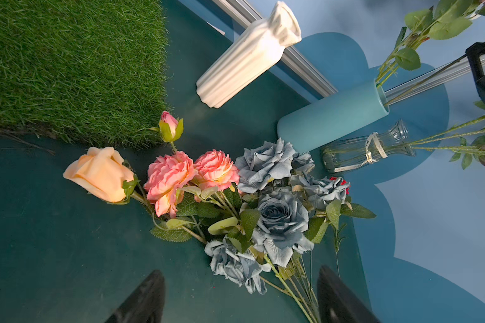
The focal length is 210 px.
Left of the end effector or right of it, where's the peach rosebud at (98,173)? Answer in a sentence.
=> Aligning the TCP with the peach rosebud at (98,173) requires a shift to the left.
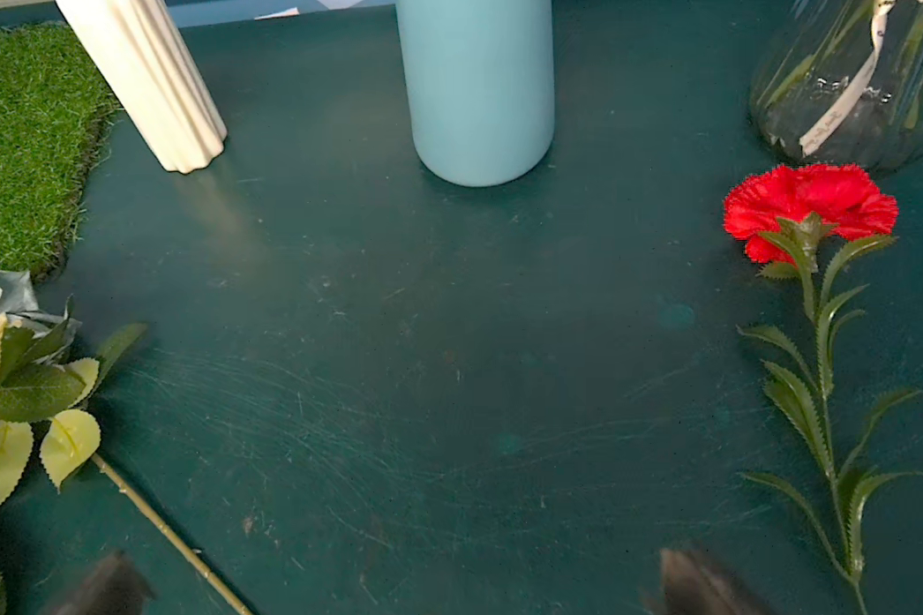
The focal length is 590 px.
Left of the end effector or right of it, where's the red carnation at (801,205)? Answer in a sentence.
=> Aligning the TCP with the red carnation at (801,205) requires a shift to the right.
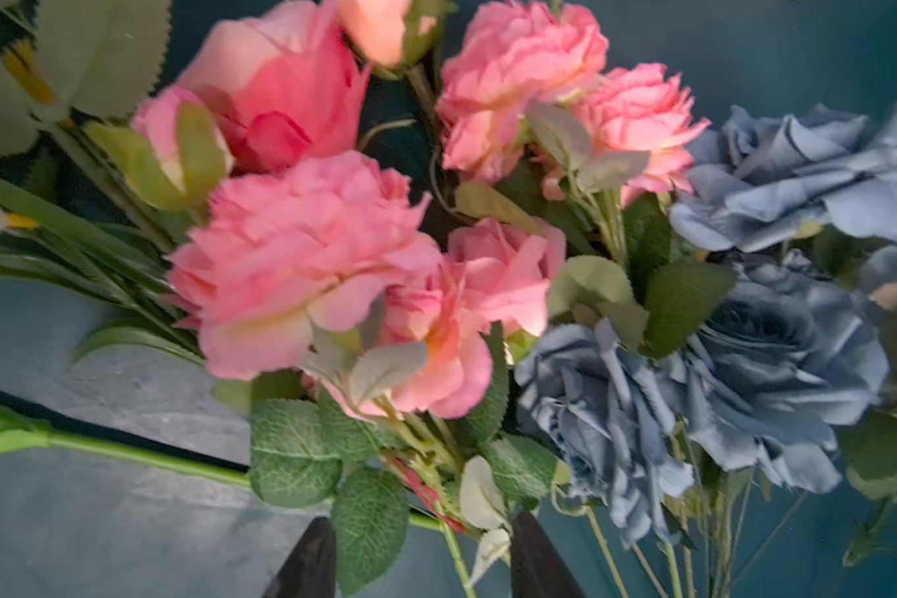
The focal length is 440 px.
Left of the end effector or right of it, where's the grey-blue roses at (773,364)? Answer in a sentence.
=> Aligning the TCP with the grey-blue roses at (773,364) requires a shift to the right.
